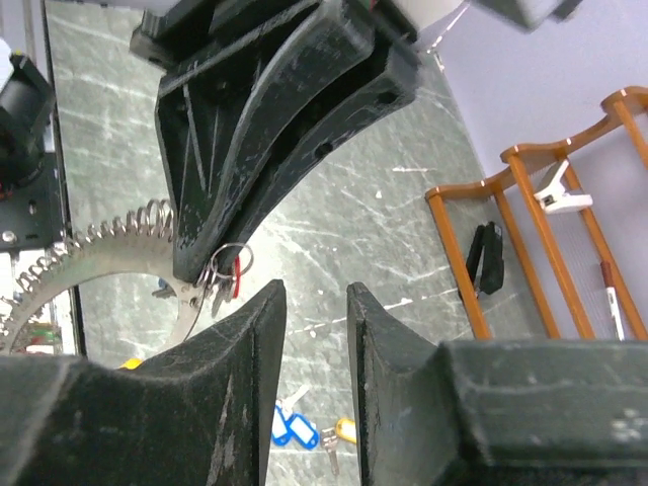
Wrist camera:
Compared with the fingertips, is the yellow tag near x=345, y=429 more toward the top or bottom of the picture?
Bottom

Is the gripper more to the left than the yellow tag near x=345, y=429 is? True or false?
True

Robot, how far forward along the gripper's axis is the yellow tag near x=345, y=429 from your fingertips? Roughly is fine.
2 inches

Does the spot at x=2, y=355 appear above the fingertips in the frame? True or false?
False

